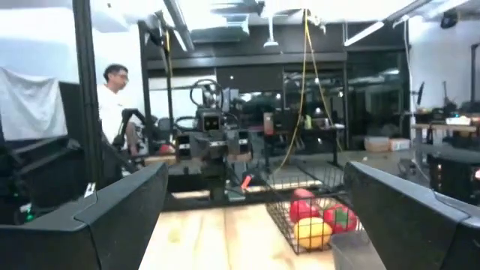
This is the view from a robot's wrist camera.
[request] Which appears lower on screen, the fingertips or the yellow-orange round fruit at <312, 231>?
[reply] the yellow-orange round fruit at <312, 231>
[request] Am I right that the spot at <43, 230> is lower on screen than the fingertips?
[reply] yep
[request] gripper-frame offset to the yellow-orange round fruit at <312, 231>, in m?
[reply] right 0.136 meters, down 0.300 meters, forward 0.294 meters
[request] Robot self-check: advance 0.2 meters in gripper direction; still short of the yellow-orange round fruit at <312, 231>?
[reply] yep
